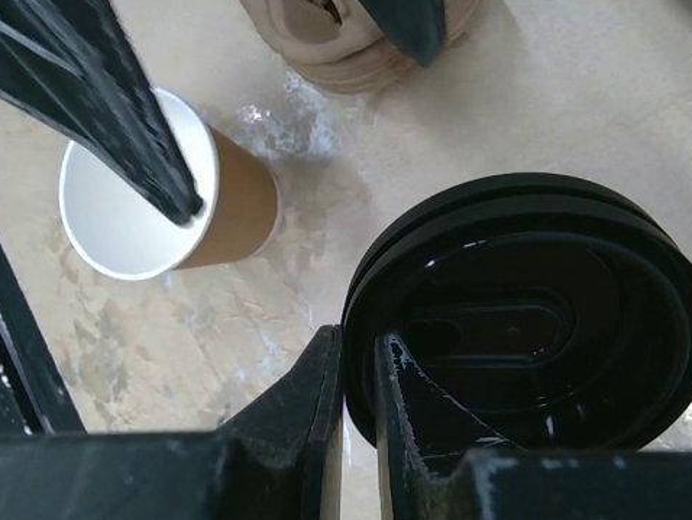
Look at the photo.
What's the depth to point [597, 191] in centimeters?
Approximately 12.7 centimetres.

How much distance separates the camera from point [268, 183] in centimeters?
Approximately 32.3 centimetres.

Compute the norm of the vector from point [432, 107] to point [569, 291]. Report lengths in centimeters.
Approximately 18.7 centimetres.

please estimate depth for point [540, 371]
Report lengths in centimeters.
Approximately 15.8 centimetres.

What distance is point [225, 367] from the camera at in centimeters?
Approximately 34.6 centimetres.

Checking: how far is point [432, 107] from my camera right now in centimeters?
Approximately 30.8 centimetres.

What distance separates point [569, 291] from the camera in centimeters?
Approximately 14.5 centimetres.

